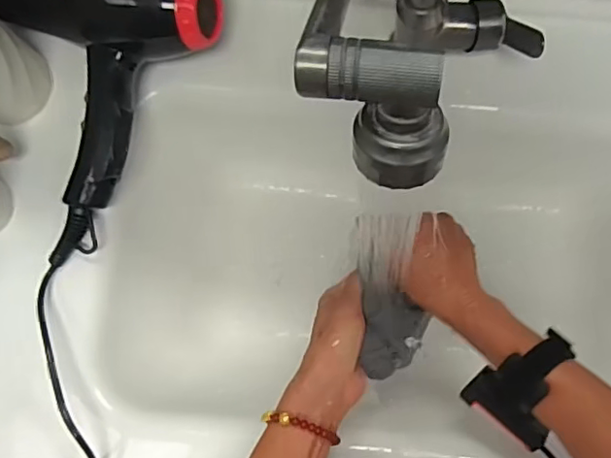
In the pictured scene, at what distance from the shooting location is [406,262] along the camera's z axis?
0.411 metres

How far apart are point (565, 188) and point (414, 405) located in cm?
24.9

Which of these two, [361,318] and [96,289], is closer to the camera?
[361,318]

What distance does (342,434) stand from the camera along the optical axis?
0.484m

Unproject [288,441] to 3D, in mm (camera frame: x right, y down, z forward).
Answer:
(-10, 137, 358)

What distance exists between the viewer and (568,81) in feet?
1.647

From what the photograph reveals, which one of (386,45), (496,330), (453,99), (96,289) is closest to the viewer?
(386,45)

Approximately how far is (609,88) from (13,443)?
60.6 centimetres

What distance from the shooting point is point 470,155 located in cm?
55.5

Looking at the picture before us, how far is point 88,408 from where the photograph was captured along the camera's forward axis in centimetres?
47.8

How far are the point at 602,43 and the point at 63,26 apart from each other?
1.491ft

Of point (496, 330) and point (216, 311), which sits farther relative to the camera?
point (216, 311)

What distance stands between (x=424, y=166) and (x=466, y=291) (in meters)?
0.156

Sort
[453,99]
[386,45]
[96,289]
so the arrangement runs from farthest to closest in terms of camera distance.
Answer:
[453,99], [96,289], [386,45]

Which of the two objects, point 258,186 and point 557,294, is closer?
point 557,294

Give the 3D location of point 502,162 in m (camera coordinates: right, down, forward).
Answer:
(0.196, -0.066, 0.541)

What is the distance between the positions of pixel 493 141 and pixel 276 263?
255 mm

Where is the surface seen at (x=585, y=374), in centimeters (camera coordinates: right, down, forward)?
(18.9, 9.8, 35.4)

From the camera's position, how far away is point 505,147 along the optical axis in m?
0.539

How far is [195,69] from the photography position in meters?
0.535

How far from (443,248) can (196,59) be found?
0.934ft

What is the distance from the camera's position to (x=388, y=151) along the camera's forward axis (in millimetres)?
277

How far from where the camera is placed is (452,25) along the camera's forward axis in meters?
0.445
